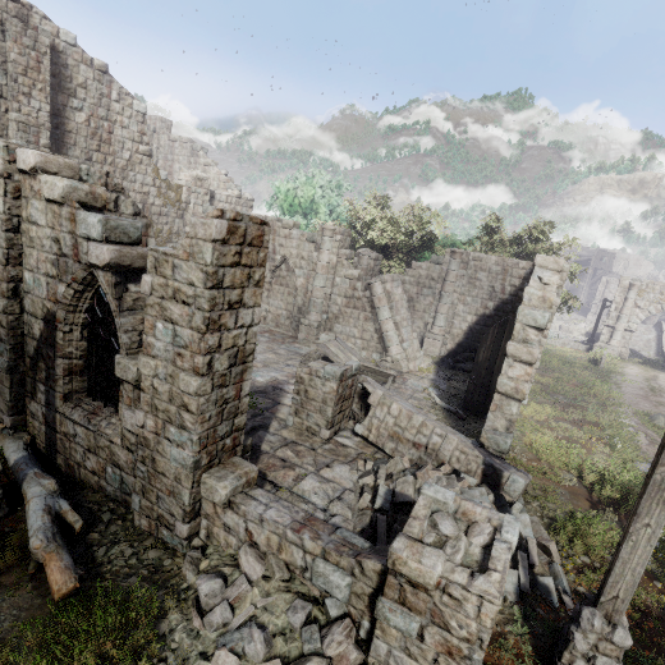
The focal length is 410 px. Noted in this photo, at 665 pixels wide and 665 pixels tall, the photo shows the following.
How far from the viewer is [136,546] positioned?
6.87m

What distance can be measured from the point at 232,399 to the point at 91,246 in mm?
3706

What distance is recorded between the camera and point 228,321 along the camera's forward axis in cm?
642

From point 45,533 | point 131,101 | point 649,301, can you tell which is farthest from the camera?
point 649,301

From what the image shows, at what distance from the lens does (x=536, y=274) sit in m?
12.0

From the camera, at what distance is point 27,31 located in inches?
618

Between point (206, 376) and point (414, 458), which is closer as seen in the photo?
point (206, 376)

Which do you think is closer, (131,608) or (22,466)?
(131,608)

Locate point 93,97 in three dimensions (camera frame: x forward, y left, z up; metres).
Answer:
(18.66, 10.68, 10.45)

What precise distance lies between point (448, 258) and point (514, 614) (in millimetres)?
19011

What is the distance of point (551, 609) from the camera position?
6.75 meters

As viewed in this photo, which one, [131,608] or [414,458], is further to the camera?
[414,458]

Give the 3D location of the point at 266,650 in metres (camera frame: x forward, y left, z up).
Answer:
(5.06, 0.85, -4.10)

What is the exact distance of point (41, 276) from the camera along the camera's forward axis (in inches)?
324

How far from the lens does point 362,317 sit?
67.8 ft

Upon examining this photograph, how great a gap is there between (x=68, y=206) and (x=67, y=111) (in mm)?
14046

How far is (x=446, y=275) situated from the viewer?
22987 millimetres

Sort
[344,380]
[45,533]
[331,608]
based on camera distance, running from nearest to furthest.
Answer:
1. [331,608]
2. [45,533]
3. [344,380]

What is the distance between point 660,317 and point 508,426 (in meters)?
70.7

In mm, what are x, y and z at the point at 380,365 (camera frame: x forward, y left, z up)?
(17752, -2073, -1447)

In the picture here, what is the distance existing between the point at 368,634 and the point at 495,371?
1103 cm

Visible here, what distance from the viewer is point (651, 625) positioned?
6.77 m

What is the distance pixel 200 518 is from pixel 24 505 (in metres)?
3.63
